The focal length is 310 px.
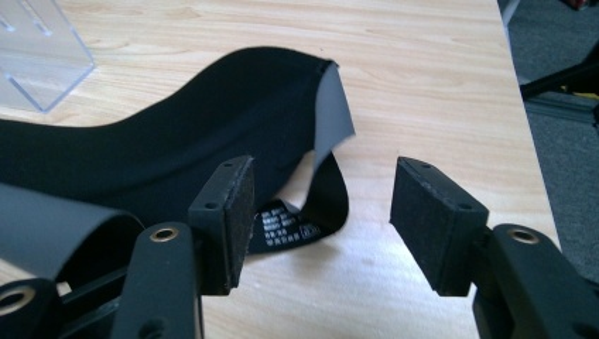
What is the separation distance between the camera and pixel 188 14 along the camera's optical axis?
1.052 feet

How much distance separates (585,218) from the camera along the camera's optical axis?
880 millimetres

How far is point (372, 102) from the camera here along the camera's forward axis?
22.9cm

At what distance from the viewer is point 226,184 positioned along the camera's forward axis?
85 millimetres

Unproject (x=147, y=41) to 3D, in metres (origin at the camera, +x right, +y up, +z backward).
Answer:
(-0.145, 0.122, -0.293)

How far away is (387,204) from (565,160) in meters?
1.168

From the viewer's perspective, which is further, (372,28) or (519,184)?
(372,28)

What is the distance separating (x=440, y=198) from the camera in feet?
0.253

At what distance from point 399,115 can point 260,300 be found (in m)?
0.154

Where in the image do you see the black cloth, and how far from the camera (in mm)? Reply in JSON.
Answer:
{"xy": [175, 134], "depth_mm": 211}

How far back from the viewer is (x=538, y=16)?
1445mm

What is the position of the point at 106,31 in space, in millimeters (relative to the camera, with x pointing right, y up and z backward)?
(-195, 139, -308)

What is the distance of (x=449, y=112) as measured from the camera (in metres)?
0.220

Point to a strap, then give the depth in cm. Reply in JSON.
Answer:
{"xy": [332, 192], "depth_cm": 13.8}

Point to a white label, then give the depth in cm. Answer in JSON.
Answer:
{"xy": [287, 228], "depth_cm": 16.7}

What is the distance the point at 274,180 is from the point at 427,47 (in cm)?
19.3

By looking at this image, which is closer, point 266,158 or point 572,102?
point 266,158

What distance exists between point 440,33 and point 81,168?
1.015 feet

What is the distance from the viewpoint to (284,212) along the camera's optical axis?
170 millimetres

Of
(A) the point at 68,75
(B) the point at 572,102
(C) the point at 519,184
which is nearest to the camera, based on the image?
(C) the point at 519,184
